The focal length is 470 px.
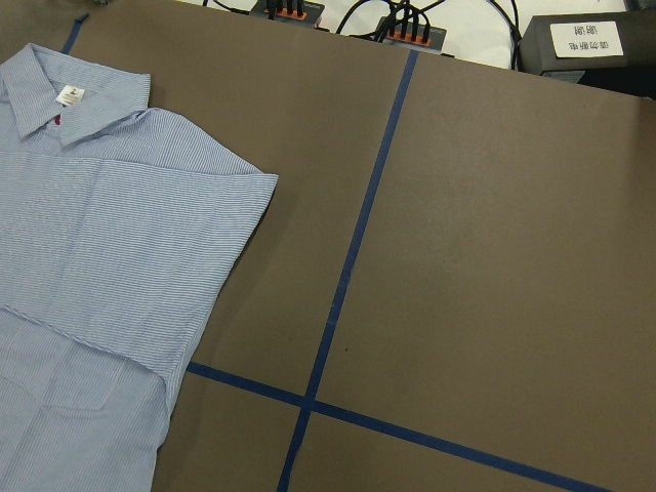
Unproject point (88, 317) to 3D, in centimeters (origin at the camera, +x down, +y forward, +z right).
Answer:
(7.2, 46.7, -23.7)

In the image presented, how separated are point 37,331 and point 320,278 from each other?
0.283m

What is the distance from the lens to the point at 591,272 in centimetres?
45.9

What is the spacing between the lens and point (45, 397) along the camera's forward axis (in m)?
0.450

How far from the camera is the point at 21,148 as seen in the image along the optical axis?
0.530 m

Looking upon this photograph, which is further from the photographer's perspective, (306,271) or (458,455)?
(306,271)

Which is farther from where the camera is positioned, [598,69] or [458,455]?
[598,69]

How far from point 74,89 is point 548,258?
1.807ft

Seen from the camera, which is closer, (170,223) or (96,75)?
(170,223)

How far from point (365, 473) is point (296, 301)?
16.6 cm

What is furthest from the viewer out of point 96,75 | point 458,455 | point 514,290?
point 96,75

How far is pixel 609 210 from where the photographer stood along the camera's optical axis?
18.71 inches

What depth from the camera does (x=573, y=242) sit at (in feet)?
1.536

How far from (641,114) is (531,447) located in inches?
14.27

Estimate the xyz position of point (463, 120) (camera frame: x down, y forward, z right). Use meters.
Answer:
(-0.134, 0.511, 0.145)

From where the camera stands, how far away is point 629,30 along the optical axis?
570mm

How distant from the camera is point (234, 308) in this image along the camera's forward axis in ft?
1.534

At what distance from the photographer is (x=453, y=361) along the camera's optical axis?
44.3cm

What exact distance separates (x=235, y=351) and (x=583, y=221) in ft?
1.204

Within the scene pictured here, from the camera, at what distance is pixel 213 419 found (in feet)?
1.439

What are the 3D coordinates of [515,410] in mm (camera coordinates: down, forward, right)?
(150, 428, 168)

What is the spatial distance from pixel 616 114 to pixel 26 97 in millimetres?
655

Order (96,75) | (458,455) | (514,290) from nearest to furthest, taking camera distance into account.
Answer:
(458,455) → (514,290) → (96,75)
